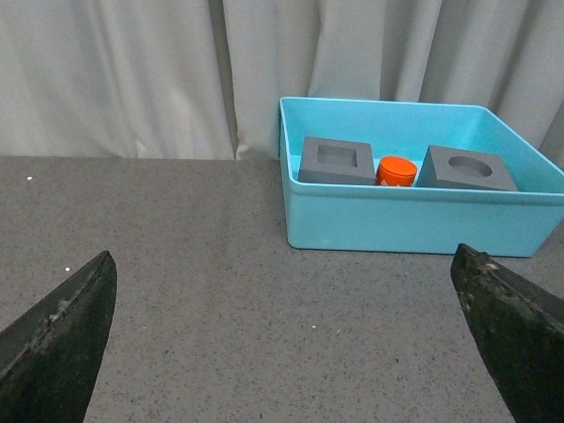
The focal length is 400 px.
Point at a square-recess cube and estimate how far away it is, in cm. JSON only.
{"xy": [332, 161], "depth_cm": 51.4}
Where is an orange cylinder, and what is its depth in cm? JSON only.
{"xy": [397, 171], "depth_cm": 49.7}
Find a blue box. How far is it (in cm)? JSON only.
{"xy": [336, 217], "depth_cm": 45.3}
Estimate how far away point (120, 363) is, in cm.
36.0
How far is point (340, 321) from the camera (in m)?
0.404
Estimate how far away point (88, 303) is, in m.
0.081
